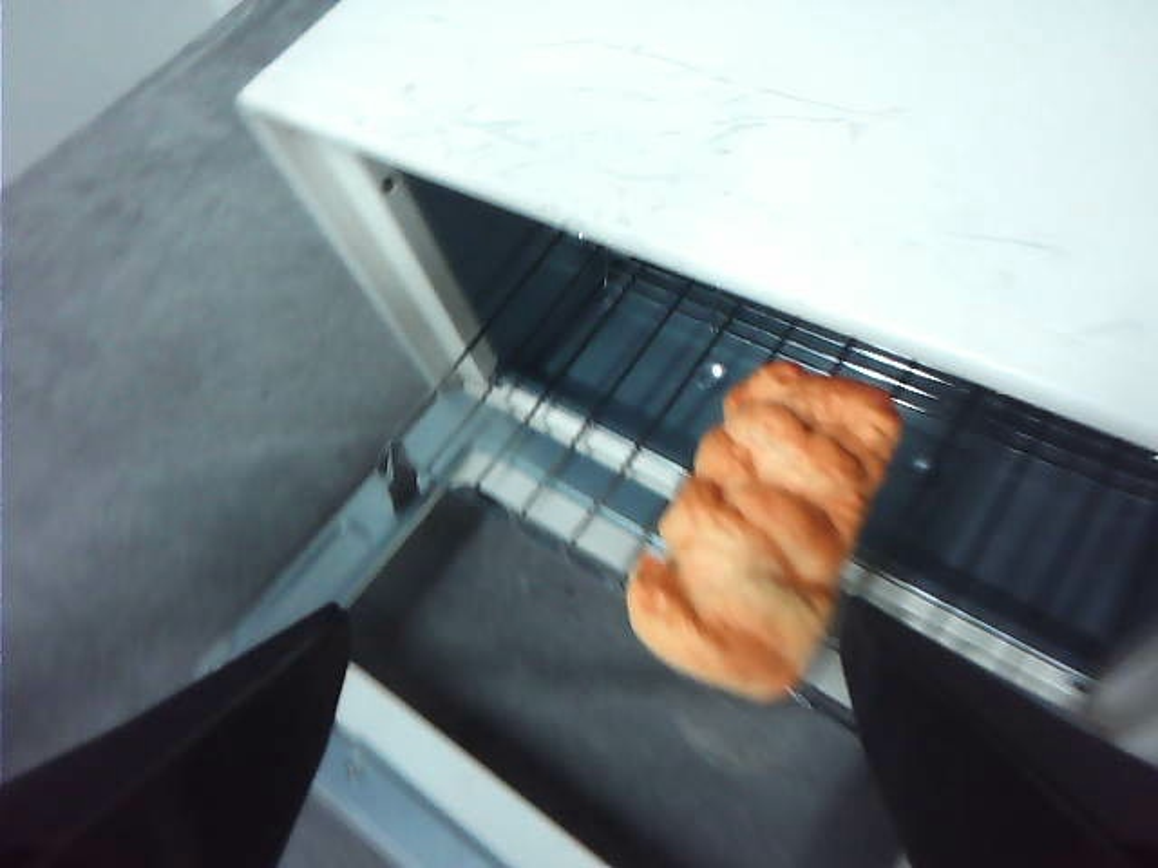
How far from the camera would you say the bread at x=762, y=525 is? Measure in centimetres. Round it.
23 centimetres
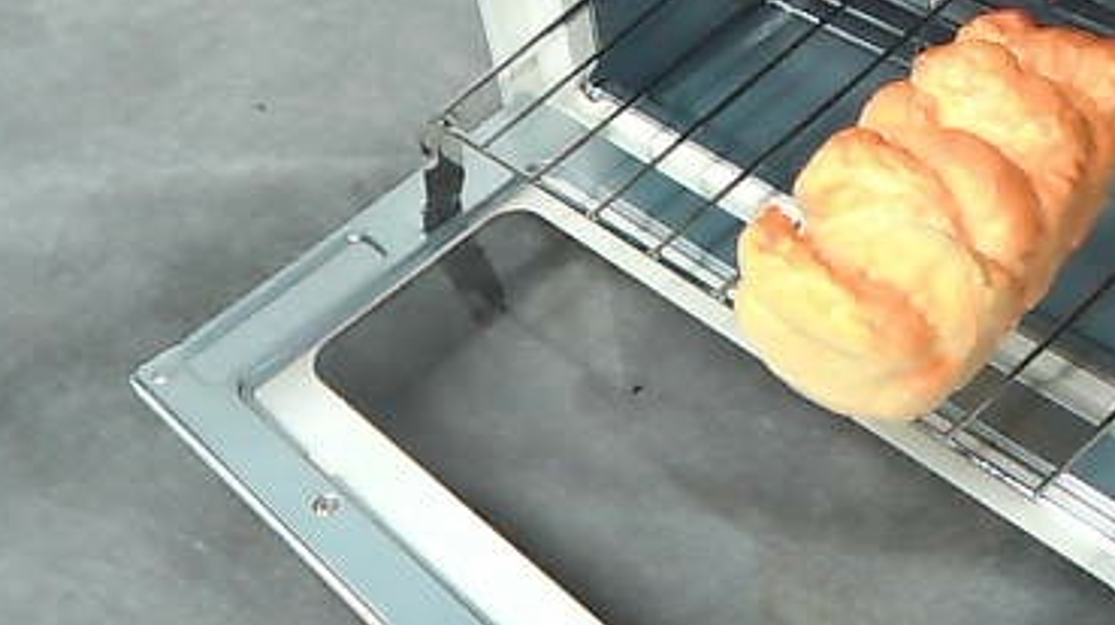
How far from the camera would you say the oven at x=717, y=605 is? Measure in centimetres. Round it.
38 centimetres
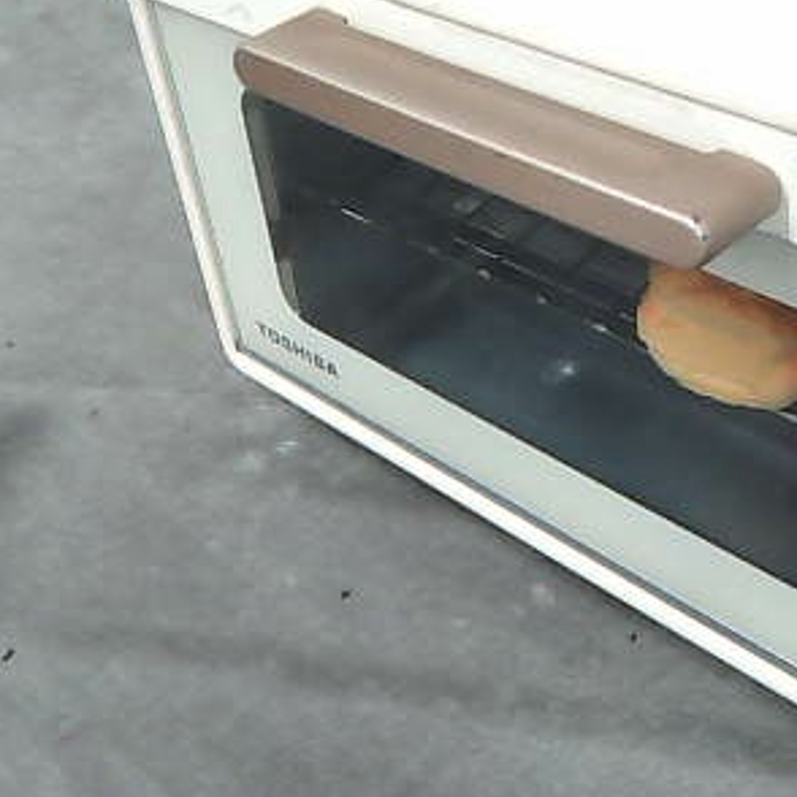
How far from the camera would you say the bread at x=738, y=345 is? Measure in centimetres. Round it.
31 centimetres
